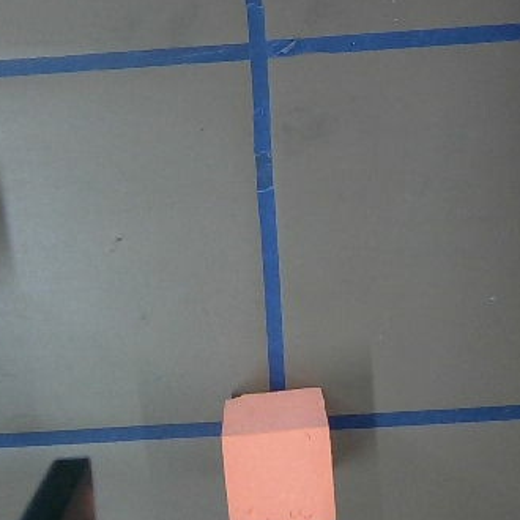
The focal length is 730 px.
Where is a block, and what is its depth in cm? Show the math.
Pixel: (276, 434)
Edges: (224, 464), (330, 455)
Size in the image = √((330 - 224)² + (464 - 455)²) = 106 px
Real size ≈ 6.0 cm
Depth = focal length · real size / size in the image = 730 · 6.0 / 106 = 41.3 cm
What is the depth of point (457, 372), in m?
0.464
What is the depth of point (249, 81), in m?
0.436
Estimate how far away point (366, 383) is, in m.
0.466
